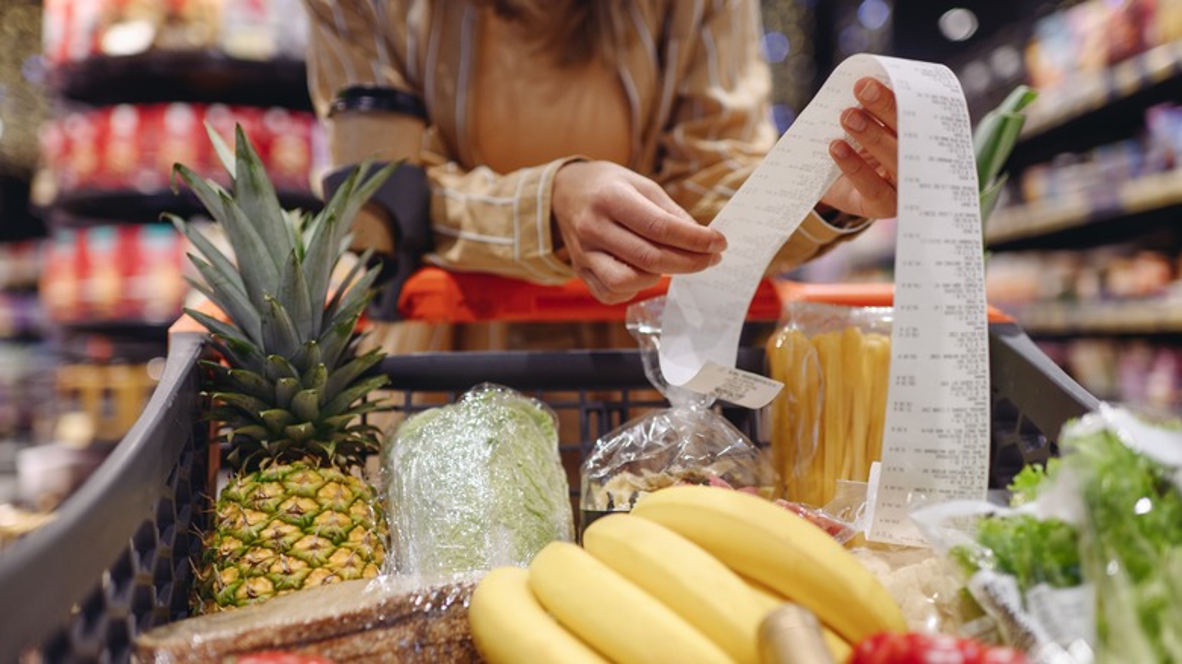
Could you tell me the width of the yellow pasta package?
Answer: 9.7 cm
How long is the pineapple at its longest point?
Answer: 35.8 cm
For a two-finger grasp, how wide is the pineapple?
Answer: 13.4 cm
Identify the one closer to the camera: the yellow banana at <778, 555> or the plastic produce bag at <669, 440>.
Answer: the yellow banana
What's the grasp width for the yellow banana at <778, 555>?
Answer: 4.3 cm
